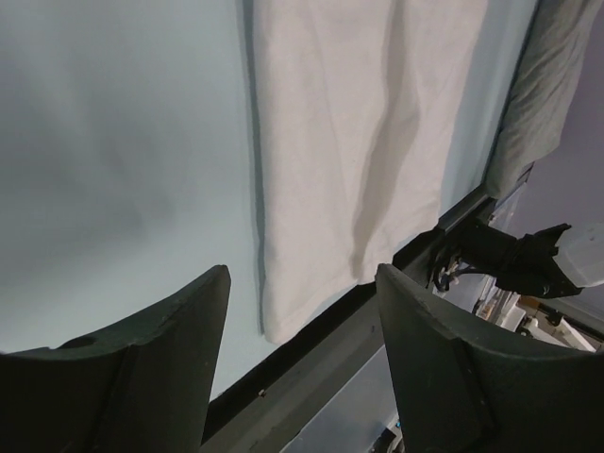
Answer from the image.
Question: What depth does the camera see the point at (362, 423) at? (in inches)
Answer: 23.4 inches

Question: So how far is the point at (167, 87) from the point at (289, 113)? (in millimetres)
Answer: 63 millimetres

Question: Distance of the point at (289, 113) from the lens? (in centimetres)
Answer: 17.9 centimetres

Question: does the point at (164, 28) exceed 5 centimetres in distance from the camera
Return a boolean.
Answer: true

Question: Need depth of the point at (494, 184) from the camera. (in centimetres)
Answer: 50.3 centimetres

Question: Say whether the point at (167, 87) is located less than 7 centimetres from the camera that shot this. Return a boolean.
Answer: false

